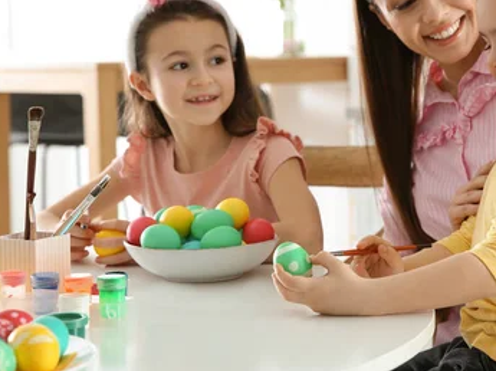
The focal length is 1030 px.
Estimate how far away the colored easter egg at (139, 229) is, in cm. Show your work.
Edge pixels: (148, 216), (129, 243)
Actual size ≈ 4.2 cm
Size in the image = √((148 − 129)² + (243 − 216)²) = 33 px
Depth = focal length × actual size ÷ size in the image = 1030 × 4.2 ÷ 33 = 131.1 cm
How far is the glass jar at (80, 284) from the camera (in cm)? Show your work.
Edge pixels: (62, 282), (94, 284)
Actual size ≈ 3.8 cm
Size in the image = √((94 − 62)² + (284 − 282)²) = 32 px
Depth = focal length × actual size ÷ size in the image = 1030 × 3.8 ÷ 32 = 122.3 cm
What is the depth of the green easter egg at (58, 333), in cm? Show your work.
Edge pixels: (37, 316), (65, 353)
Actual size ≈ 3.8 cm
Size in the image = √((65 − 37)² + (353 − 316)²) = 46 px
Depth = focal length × actual size ÷ size in the image = 1030 × 3.8 ÷ 46 = 85.1 cm
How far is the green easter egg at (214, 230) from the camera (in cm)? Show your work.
Edge pixels: (190, 232), (238, 232)
Actual size ≈ 5.9 cm
Size in the image = 238 − 190 = 48 px
Depth = focal length × actual size ÷ size in the image = 1030 × 5.9 ÷ 48 = 126.6 cm
